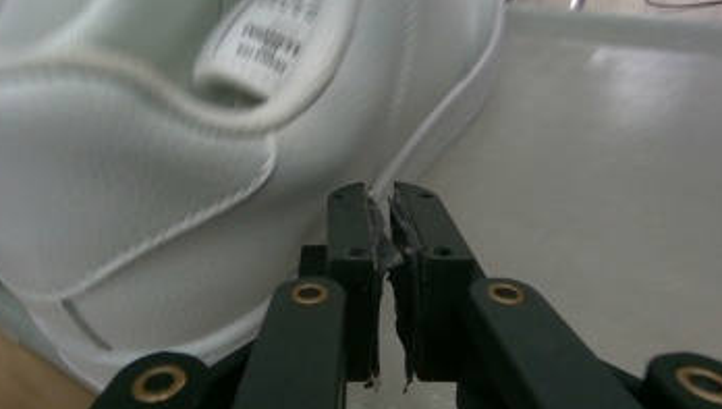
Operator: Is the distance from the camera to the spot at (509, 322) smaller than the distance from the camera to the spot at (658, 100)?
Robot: Yes
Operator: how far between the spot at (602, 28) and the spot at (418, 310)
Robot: Roughly 22.2cm in a straight line.
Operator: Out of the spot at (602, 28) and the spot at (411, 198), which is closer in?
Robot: It's the spot at (411, 198).
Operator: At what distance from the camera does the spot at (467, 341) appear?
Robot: I'd say 7.5cm.
